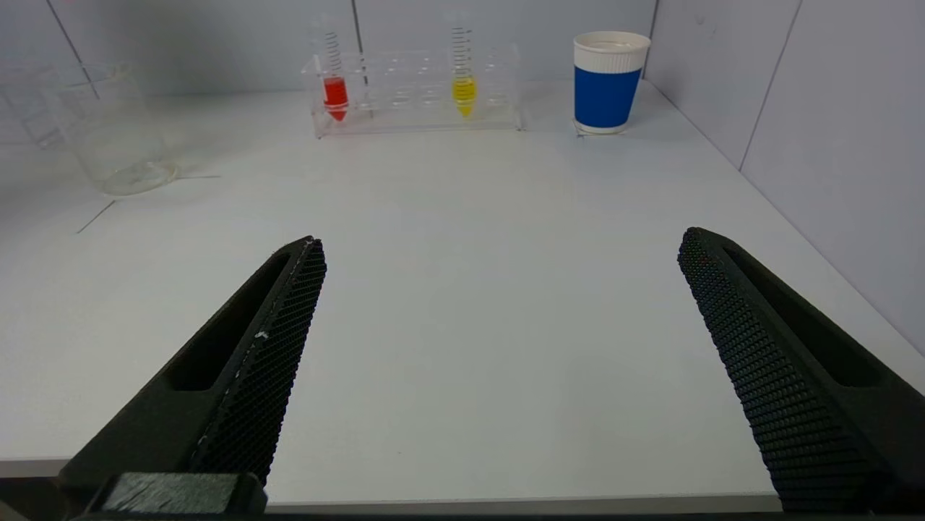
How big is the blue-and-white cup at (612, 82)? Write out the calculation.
Real size ≈ 11.1 cm
Opposite edges: (612, 31), (612, 132)
Size in pixels = 132 − 31 = 101 px
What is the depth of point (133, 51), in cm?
65.2
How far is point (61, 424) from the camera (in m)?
0.252
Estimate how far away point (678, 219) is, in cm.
38.4
